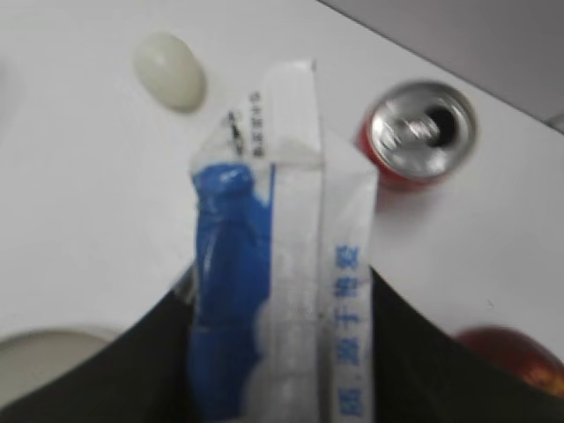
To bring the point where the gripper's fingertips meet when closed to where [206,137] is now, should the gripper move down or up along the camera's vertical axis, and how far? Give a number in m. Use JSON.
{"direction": "up", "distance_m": 0.072}

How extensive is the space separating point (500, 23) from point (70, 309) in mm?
368

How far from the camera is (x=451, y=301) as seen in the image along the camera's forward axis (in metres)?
0.328

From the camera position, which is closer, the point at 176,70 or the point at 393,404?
the point at 393,404

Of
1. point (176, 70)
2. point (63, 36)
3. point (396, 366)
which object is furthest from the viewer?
point (63, 36)

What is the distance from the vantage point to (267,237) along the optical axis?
0.260 ft

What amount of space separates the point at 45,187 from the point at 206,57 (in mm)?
168

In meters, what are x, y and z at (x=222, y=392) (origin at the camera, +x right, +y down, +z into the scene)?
(-0.011, 0.034, 0.075)

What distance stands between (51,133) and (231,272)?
1.112 feet

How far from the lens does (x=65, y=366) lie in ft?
1.059

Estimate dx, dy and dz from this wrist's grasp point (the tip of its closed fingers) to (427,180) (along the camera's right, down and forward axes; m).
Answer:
(0.082, -0.034, 0.121)

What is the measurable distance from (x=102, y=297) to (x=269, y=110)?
29.9cm

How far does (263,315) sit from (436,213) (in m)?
0.287

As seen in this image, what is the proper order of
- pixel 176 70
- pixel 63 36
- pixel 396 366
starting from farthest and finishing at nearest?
pixel 63 36 → pixel 176 70 → pixel 396 366

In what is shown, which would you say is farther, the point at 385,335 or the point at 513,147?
the point at 513,147

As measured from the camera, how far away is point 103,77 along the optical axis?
1.192ft

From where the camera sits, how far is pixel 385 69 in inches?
14.06

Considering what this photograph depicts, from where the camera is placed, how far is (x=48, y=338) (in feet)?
1.070

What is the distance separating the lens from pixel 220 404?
7.5 centimetres

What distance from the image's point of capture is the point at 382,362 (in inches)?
3.00

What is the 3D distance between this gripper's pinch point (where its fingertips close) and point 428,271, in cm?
24.0

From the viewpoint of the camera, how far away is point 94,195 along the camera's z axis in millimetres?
348

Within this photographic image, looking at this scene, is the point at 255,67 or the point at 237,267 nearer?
the point at 237,267

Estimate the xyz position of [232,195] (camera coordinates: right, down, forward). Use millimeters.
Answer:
(-9, 0, 79)

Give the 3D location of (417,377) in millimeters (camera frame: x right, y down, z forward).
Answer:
(20, 27, 65)

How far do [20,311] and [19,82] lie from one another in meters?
0.187

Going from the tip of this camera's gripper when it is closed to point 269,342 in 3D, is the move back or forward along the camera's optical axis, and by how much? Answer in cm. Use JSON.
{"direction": "back", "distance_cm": 4.3}
